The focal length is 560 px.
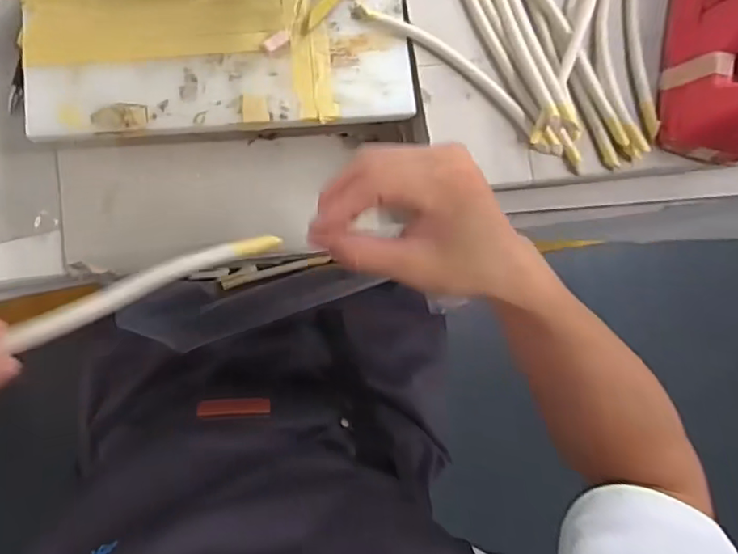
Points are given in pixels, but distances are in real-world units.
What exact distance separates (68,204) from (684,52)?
1.677 feet

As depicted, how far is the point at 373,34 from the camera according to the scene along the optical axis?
1.434 feet

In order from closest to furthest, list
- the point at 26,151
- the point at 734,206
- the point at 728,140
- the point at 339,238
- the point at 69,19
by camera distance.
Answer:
the point at 339,238
the point at 69,19
the point at 26,151
the point at 728,140
the point at 734,206

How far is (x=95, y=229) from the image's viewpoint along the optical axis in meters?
0.43

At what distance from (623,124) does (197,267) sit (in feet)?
1.19

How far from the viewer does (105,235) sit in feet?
1.41

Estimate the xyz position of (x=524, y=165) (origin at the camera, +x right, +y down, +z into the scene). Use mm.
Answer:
(120, -93, 472)

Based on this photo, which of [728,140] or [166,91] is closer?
[166,91]

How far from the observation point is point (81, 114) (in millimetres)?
379

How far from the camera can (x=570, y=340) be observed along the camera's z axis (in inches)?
14.69

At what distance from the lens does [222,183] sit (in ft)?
1.54

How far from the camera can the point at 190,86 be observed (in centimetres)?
40.0

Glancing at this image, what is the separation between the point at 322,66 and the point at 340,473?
305 mm

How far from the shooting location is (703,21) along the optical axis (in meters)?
0.47

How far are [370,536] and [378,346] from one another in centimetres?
34.8

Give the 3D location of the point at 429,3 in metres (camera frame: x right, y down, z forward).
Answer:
(0.048, -0.226, 0.452)

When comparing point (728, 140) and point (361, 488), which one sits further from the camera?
point (728, 140)

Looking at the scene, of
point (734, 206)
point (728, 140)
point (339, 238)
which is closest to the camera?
point (339, 238)

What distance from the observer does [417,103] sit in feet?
1.47

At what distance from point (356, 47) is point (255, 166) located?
131mm

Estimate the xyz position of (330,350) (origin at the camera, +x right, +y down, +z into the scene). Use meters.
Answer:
(-0.050, 0.080, 0.667)

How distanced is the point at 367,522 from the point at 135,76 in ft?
1.13

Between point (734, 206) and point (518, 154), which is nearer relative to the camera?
point (518, 154)
